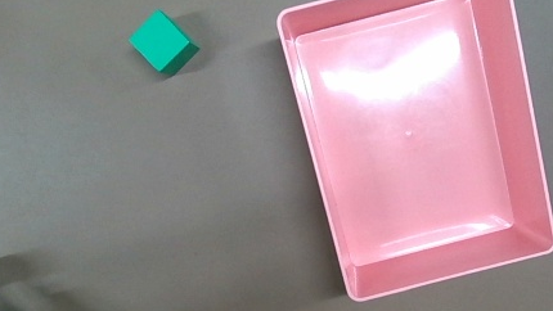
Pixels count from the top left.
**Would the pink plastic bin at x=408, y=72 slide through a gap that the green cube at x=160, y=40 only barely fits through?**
no

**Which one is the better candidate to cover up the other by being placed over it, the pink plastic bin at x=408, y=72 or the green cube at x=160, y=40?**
the pink plastic bin

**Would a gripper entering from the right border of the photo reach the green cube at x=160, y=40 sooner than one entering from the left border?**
no

